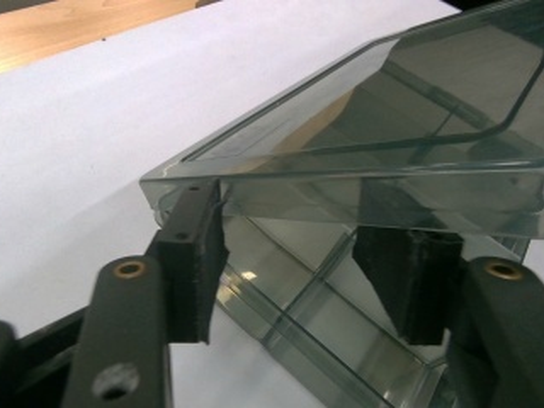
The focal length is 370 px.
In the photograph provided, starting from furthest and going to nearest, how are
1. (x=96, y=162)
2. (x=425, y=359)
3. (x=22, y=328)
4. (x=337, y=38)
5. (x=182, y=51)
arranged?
(x=337, y=38) → (x=182, y=51) → (x=96, y=162) → (x=425, y=359) → (x=22, y=328)

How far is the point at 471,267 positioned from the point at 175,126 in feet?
0.640

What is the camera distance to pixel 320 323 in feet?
0.569

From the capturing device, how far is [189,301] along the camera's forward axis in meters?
0.079

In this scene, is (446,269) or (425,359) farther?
(425,359)

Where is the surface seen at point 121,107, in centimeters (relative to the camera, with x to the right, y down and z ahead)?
(-9.6, -6.1, 22.9)

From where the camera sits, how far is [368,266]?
115mm

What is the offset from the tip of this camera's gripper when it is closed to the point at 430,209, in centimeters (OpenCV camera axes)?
(2.7, -0.1, -3.7)

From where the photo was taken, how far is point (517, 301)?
0.065 m

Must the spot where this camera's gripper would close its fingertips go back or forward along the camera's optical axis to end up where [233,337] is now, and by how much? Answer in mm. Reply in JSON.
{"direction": "forward", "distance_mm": 48}

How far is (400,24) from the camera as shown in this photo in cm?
39.5

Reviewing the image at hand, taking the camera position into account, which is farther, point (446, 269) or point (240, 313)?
point (240, 313)

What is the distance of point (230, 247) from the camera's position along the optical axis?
0.187 m

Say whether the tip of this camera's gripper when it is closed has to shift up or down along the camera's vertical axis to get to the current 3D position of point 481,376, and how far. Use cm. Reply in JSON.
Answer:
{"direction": "down", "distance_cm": 2.9}

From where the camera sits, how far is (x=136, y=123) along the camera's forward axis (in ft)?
0.736

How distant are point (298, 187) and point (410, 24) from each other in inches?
15.40

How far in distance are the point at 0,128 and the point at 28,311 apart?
114 millimetres

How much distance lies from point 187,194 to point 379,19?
377 mm

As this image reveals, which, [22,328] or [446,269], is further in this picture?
[22,328]

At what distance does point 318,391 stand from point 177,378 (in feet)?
0.191

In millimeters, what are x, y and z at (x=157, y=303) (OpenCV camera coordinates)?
(-20, 17, 64)

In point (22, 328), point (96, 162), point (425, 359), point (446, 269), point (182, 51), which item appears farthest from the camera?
point (182, 51)

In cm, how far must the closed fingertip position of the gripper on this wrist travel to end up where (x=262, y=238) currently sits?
8.4

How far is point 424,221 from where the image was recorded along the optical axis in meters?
0.076

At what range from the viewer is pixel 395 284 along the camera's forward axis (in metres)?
0.090

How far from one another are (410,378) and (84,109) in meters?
0.230

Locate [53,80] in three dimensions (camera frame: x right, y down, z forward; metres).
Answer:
(-0.141, -0.080, 0.230)
